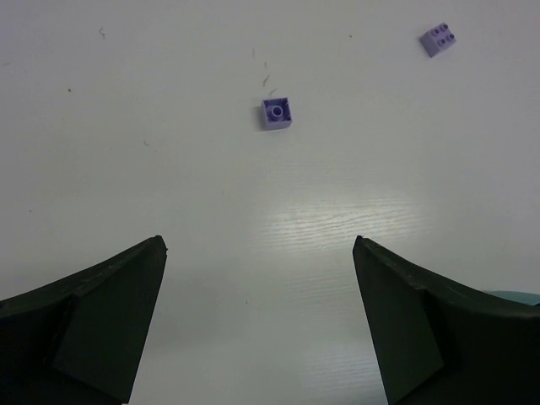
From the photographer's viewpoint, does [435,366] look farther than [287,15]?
No

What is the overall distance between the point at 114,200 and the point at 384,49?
40.1 cm

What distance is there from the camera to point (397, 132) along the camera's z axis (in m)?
0.438

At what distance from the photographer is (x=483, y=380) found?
6.2 centimetres

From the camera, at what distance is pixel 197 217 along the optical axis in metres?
0.386

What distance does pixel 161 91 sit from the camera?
0.399 meters

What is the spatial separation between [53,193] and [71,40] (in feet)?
0.608

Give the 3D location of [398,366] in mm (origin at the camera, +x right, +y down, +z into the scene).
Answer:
(38, 49, 98)

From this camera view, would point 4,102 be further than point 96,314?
Yes

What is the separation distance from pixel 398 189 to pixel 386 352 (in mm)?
348

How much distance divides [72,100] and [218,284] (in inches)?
10.78

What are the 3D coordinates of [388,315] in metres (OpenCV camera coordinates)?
(0.037, 0.037, 0.106)

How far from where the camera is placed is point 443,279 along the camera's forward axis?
9.1 cm

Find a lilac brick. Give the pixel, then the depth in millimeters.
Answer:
(276, 113), 407 millimeters

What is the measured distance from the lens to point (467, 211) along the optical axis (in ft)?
1.434

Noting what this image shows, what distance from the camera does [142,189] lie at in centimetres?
38.1

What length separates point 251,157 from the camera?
0.405 m

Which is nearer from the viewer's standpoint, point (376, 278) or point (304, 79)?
point (376, 278)

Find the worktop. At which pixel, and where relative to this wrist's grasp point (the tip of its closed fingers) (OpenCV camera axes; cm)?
(126, 126), offset (-16.6, -10.8, 23.9)
